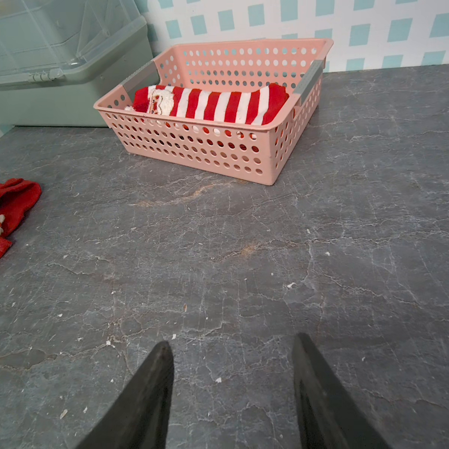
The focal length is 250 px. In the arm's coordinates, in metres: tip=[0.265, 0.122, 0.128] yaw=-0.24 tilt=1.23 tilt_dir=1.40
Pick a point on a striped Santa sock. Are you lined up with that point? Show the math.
Striped Santa sock: pixel (252, 108)
Going straight down, the gripper lands at: (263, 414)
Gap right in the picture ≈ 0.019 m (as if seen from straight overhead; perspective puts the point's pixel left of the landing spot)
Gap up in the picture ≈ 0.321 m
Picture right, in the arm's axes = (cos(yaw), sin(yaw)) = (cos(-0.24), sin(-0.24)) = (0.971, -0.238)
Picture up, in the arm's axes = (-sin(yaw), cos(yaw)) = (0.238, 0.971)
Move = gap right × picture right + gap up × picture up = 0.019 × (0.971, -0.238) + 0.321 × (0.238, 0.971) = (0.095, 0.307) m
New position = tip + move = (0.265, 0.122) + (0.095, 0.307) = (0.360, 0.429) m
Distance to move = √(0.095² + 0.307²) = 0.321 m
Lined up (within 0.02 m)? 0.321 ≥ 0.02, so no
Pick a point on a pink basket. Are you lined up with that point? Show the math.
Pink basket: pixel (245, 152)
Going straight down, the gripper lands at: (263, 414)
Gap right in the picture ≈ 0.005 m (as if seen from straight overhead; perspective puts the point's pixel left of the landing spot)
Gap up in the picture ≈ 0.219 m
Picture right, in the arm's axes = (cos(yaw), sin(yaw)) = (cos(-0.24), sin(-0.24)) = (0.971, -0.238)
Picture up, in the arm's axes = (-sin(yaw), cos(yaw)) = (0.238, 0.971)
Move = gap right × picture right + gap up × picture up = 0.005 × (0.971, -0.238) + 0.219 × (0.238, 0.971) = (0.057, 0.211) m
New position = tip + move = (0.265, 0.122) + (0.057, 0.211) = (0.322, 0.333) m
Distance to move = √(0.057² + 0.211²) = 0.219 m
Lined up (within 0.02 m)? 0.219 ≥ 0.02, so no
